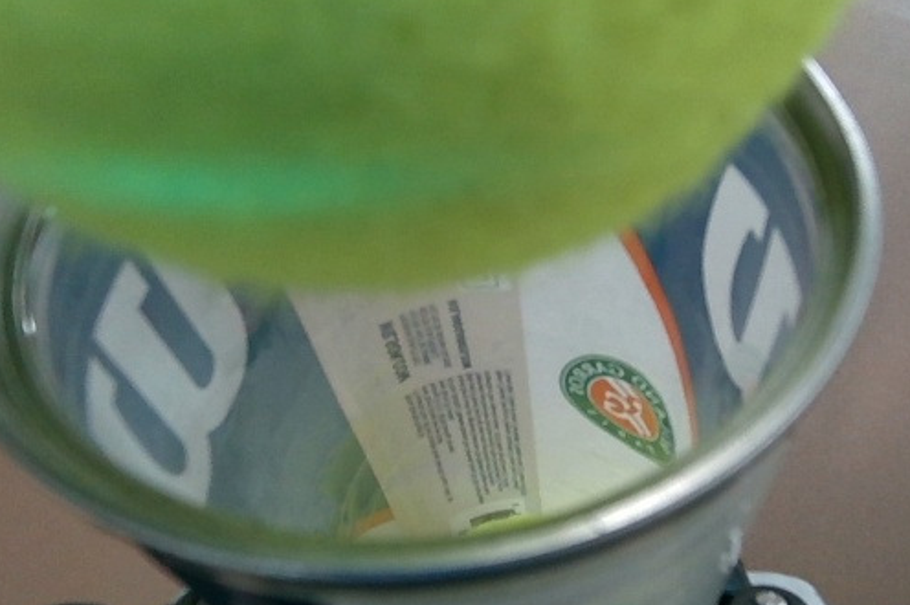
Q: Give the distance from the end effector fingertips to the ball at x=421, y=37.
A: Around 12.0cm to the ball at x=421, y=37.
